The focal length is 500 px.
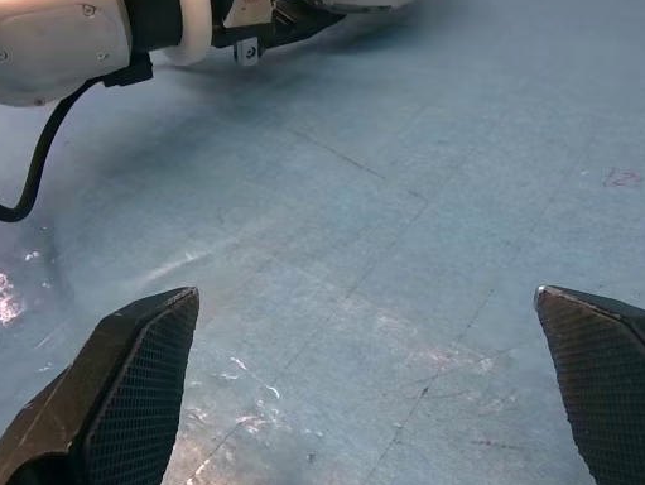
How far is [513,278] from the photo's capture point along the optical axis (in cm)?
16.3

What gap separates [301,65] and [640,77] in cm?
17.2

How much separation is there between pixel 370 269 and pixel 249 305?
1.74 inches

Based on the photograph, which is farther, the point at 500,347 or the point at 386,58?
the point at 386,58

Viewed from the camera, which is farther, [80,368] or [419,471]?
[419,471]

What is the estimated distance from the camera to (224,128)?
25.5 centimetres

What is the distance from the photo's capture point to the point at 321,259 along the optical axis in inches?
7.27

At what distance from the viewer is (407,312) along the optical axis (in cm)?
16.1

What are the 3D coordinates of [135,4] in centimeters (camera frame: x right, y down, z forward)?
(-7.3, -9.3, 19.3)

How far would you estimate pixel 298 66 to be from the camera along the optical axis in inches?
11.33

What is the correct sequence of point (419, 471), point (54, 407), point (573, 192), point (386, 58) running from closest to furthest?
point (54, 407), point (419, 471), point (573, 192), point (386, 58)

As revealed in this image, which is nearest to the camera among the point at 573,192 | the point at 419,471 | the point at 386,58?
the point at 419,471

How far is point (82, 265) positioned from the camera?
0.651 feet

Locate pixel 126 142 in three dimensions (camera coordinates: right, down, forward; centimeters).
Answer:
(-10.0, -5.1, 25.4)

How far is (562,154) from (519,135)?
0.071 ft

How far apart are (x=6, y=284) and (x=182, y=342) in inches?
5.47

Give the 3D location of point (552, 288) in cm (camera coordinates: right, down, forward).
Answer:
(4.6, 0.9, 10.0)

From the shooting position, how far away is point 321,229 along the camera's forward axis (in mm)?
197

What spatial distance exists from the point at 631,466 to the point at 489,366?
0.069m

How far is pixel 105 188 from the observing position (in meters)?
0.230

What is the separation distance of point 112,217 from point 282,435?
0.427 feet

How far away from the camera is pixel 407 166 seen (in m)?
0.216

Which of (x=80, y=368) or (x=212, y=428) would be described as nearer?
(x=80, y=368)
